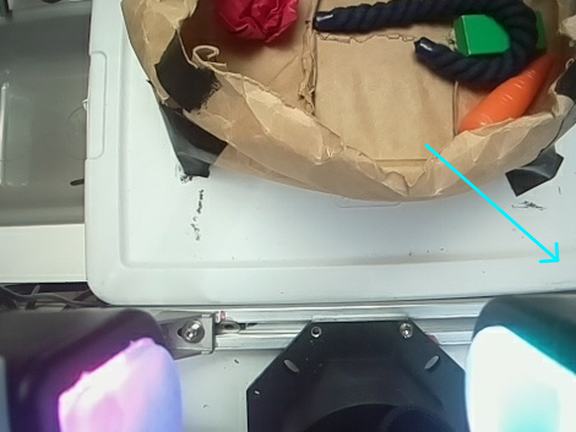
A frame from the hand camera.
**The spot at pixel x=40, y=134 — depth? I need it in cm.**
39.2 centimetres

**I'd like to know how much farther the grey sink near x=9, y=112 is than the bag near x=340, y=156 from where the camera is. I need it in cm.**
23.6 centimetres

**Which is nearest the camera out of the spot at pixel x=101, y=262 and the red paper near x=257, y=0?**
The red paper near x=257, y=0

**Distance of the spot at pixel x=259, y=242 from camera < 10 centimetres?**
No

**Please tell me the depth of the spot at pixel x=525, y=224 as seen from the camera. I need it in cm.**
27.6 centimetres

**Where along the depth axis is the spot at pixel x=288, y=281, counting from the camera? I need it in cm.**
28.8 centimetres

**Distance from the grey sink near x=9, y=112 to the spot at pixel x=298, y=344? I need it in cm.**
36.5 centimetres

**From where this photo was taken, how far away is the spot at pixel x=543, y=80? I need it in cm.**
25.3 centimetres

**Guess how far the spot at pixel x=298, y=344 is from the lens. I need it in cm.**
27.3 centimetres

